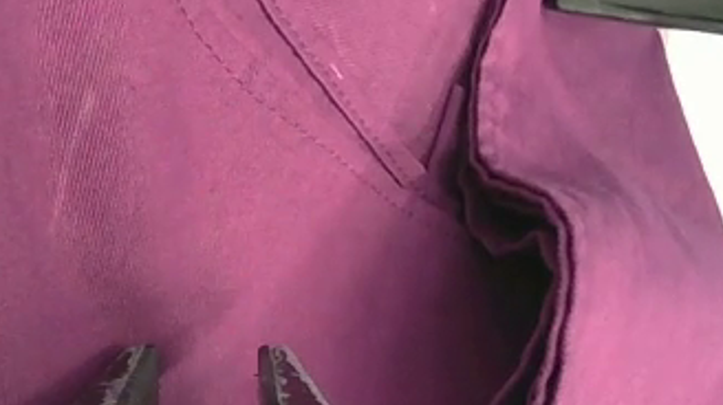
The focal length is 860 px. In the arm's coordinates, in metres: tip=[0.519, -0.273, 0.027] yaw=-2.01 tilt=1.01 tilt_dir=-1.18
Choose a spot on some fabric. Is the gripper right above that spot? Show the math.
Fabric: at (184, 53)
Spot straight below the gripper: (178, 346)
Offset right in the picture ~ 0.001 m
Offset up in the picture ~ 0.051 m
Picture right, in the arm's axes = (cos(yaw), sin(yaw)) = (cos(-2.01), sin(-2.01)) = (-0.425, -0.905)
Picture up, in the arm's axes = (-sin(yaw), cos(yaw)) = (0.905, -0.425)
Move = offset right * picture right + offset up * picture up = 0.001 * (-0.425, -0.905) + 0.051 * (0.905, -0.425) = (0.046, -0.023) m
Target = tip + move = (0.519, -0.273) + (0.046, -0.023) = (0.565, -0.296) m
Distance to move = sqrt(0.046**2 + (-0.023)**2) = 0.051 m
Lined up (within 0.02 m)? 0.051 >= 0.02, so no
